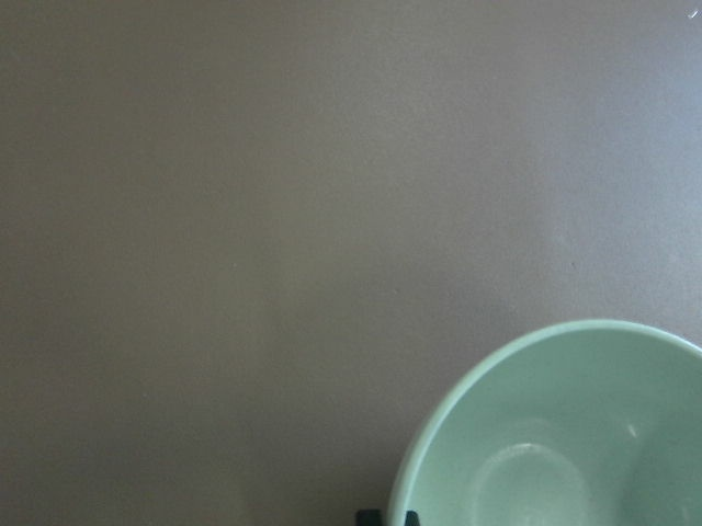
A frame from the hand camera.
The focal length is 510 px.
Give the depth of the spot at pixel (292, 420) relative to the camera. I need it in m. About 0.197 meters
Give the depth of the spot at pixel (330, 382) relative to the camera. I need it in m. About 0.203 meters
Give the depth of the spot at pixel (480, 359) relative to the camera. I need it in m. About 0.220 meters
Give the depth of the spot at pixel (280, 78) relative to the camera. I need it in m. About 0.229 meters
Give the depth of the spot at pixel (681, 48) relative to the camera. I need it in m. About 0.289 meters
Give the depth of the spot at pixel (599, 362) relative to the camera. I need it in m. About 0.178 meters
